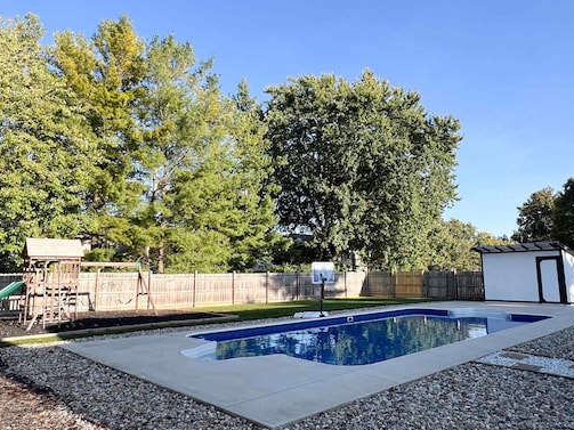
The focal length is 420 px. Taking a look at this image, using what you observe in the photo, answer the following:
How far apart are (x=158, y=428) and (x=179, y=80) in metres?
20.0

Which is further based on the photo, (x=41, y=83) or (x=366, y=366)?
(x=41, y=83)

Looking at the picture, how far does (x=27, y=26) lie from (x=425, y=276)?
22041 millimetres

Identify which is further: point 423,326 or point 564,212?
point 564,212

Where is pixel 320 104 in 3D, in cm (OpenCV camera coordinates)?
(205, -681, 2521)

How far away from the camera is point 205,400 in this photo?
4536 mm

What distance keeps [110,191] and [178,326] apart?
8957 millimetres

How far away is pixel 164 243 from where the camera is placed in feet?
63.3

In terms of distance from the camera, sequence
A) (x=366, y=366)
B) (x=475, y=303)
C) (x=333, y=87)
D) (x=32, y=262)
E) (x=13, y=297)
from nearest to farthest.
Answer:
(x=366, y=366) → (x=32, y=262) → (x=13, y=297) → (x=475, y=303) → (x=333, y=87)

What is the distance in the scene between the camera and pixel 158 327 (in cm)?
1049

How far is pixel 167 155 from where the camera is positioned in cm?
2026

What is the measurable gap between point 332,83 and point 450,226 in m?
24.8

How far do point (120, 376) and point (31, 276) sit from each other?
763cm

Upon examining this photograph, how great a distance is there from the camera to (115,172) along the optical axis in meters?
18.0

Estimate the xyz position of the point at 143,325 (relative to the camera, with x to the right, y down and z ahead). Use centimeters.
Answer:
(-354, 273, 1055)

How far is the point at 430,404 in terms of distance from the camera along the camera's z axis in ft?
14.3

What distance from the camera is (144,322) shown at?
11.3 meters

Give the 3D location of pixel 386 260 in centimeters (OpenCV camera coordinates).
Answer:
(616, 280, 2553)

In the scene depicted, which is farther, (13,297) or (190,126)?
(190,126)

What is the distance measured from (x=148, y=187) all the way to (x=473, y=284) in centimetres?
1625

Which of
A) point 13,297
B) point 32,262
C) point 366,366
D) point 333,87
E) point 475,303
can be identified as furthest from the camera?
point 333,87

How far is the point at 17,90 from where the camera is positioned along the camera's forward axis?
15177mm

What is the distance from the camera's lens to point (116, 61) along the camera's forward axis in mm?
19481
